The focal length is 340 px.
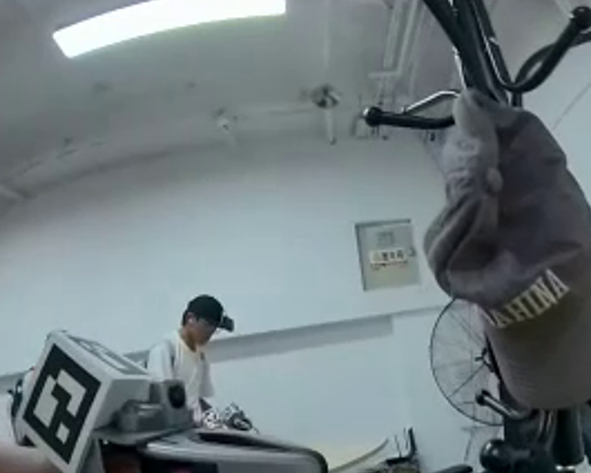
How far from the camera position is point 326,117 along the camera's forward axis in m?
2.78

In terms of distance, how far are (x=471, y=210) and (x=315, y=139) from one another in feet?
9.73

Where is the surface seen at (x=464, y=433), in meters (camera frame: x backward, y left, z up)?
(-2.031, -1.177, -1.490)

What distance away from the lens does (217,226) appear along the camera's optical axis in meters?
2.88

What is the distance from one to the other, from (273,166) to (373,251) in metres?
1.09

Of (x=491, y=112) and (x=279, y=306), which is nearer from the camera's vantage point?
(x=491, y=112)

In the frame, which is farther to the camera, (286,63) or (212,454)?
(286,63)

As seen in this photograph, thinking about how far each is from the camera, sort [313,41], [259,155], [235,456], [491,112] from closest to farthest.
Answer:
[235,456] < [491,112] < [313,41] < [259,155]

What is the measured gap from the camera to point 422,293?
2496 millimetres

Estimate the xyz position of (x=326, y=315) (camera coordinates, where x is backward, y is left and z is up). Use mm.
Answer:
(-2542, -211, -582)

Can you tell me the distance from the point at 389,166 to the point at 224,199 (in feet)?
4.48

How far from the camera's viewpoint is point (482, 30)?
1.087 ft

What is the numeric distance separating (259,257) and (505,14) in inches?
93.36

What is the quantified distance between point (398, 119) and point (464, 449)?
2.61m

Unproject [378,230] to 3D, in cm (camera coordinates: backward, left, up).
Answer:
(-270.9, -63.7, 5.7)

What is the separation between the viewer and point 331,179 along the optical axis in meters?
2.90

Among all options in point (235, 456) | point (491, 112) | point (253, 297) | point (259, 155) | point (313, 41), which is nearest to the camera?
point (235, 456)

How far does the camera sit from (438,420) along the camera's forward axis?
211.7cm

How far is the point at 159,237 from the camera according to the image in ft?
9.59

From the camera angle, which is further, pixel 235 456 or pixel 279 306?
pixel 279 306

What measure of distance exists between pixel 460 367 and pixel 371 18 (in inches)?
87.94

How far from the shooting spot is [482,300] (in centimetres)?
18.9

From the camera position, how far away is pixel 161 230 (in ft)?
9.65
